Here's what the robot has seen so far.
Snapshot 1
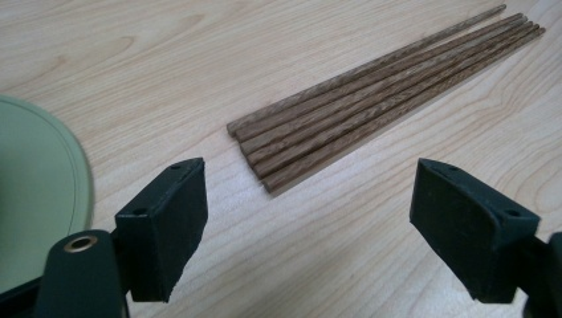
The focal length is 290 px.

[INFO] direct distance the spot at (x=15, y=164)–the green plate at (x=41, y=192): 22 mm.
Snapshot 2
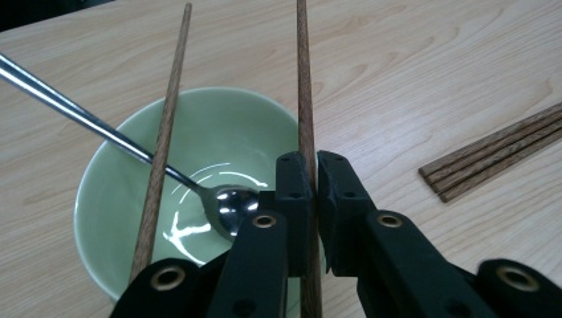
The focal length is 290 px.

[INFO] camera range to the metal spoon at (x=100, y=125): 152 mm.
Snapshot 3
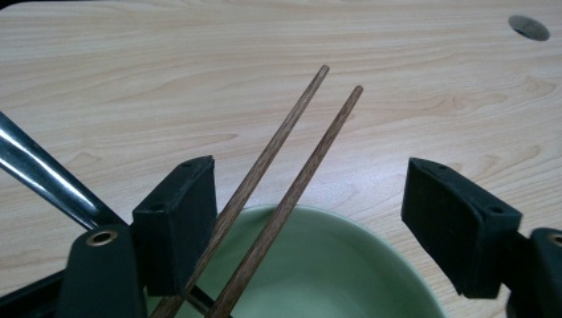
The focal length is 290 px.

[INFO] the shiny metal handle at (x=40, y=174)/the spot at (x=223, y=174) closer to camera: The shiny metal handle at (x=40, y=174).
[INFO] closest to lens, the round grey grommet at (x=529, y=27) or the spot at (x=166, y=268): The spot at (x=166, y=268).
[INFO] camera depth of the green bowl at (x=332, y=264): 131 mm.
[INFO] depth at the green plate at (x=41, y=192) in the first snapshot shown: 127 mm.
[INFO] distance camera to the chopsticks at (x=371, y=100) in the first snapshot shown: 167 mm.
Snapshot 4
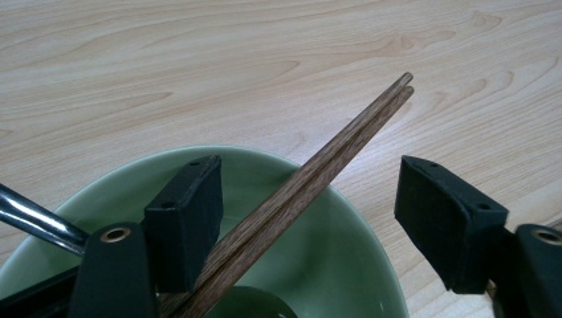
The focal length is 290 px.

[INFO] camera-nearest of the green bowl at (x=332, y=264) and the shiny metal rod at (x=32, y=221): The shiny metal rod.
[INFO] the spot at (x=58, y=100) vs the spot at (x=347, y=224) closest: The spot at (x=347, y=224).
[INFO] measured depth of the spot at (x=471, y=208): 66 mm.
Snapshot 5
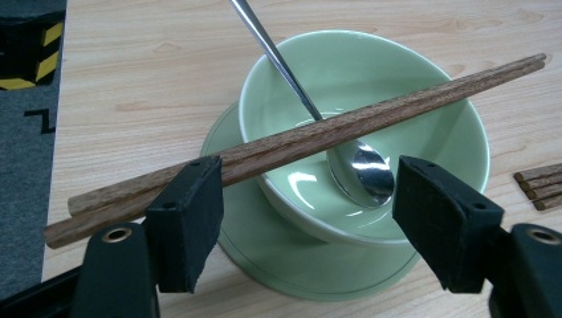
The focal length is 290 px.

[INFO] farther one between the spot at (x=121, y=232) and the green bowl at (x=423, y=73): The green bowl at (x=423, y=73).
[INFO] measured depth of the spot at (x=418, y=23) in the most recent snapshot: 302 mm.
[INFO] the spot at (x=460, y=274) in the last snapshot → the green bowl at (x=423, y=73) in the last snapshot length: 128 mm.
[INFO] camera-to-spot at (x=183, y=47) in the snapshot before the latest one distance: 214 mm.
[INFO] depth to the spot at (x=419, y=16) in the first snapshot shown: 223 mm.
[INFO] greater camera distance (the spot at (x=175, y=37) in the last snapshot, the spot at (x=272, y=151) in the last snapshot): The spot at (x=175, y=37) in the last snapshot.
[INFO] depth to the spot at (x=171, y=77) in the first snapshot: 173 mm.
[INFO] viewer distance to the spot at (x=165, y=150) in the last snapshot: 190 mm.
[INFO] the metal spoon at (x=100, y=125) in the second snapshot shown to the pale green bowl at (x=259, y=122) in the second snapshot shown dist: 87 mm.
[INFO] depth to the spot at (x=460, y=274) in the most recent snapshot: 69 mm.
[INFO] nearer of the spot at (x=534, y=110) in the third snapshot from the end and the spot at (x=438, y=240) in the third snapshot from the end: The spot at (x=438, y=240) in the third snapshot from the end.
